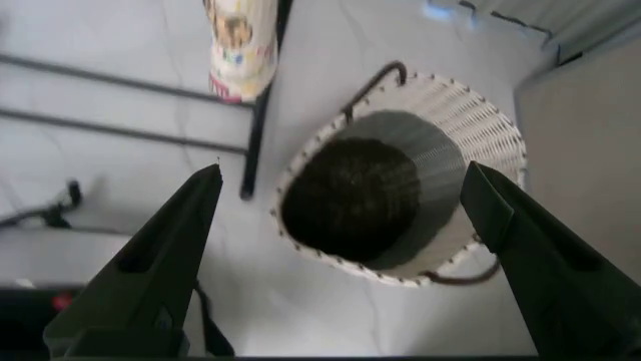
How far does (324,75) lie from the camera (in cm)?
106.4

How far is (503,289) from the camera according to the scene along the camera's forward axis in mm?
1090

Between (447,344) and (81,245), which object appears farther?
(447,344)

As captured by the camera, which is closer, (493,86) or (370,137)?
(370,137)

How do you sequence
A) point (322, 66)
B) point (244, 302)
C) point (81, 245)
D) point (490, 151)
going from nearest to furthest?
point (81, 245) < point (490, 151) < point (244, 302) < point (322, 66)

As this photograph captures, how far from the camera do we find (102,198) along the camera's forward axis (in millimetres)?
819

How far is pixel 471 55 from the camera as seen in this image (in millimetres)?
1266

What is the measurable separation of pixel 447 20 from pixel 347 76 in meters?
0.518

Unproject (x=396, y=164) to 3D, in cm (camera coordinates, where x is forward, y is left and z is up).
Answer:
(94.1, -22.7, 4.7)

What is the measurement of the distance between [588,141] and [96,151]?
1.445 metres

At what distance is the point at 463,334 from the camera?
3.367 feet

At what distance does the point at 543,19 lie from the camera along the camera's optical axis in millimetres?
1337

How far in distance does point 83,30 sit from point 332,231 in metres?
0.886

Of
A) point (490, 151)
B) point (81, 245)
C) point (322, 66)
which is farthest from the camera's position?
point (322, 66)

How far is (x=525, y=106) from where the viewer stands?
1244 millimetres

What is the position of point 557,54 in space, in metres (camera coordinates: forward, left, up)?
(1.413, -1.057, 0.557)

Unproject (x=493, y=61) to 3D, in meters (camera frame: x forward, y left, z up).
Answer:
(1.292, -0.704, 0.479)

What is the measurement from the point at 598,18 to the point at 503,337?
1.246m

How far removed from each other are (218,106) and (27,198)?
0.514 metres

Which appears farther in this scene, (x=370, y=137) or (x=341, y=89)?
(x=341, y=89)

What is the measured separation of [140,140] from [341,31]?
72.7 cm

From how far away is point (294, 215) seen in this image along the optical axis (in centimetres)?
91.0

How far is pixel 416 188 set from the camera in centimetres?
93.4
